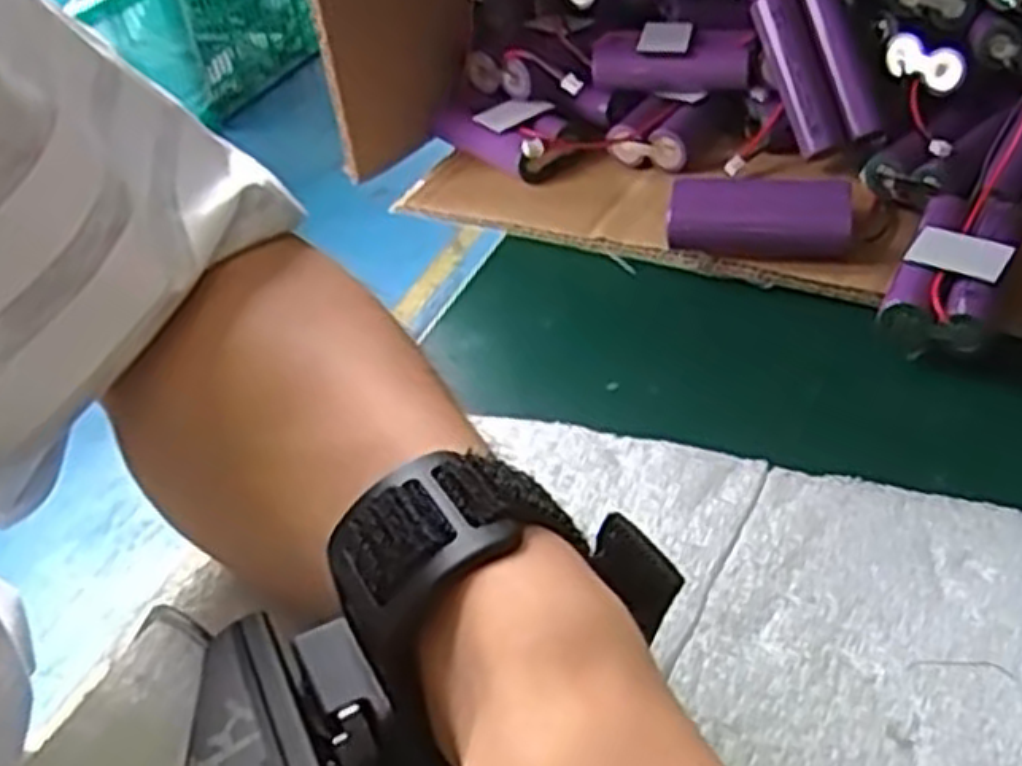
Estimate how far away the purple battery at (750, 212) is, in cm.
38.9
